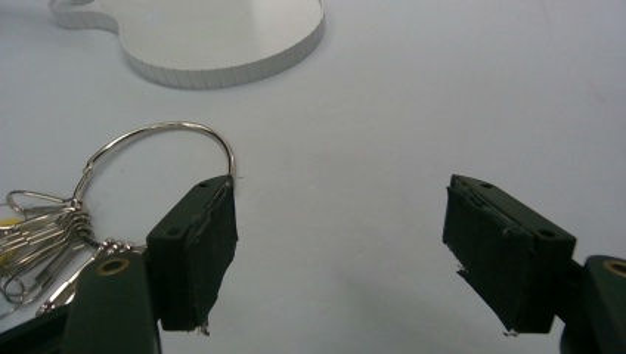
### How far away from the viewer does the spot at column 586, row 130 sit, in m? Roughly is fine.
0.19 m

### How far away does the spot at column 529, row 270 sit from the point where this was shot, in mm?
66 mm

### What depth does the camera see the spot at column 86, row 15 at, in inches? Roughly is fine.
11 in

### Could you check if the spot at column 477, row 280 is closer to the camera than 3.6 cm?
No

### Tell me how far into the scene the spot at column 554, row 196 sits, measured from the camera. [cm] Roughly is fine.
16 cm

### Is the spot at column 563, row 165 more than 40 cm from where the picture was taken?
No

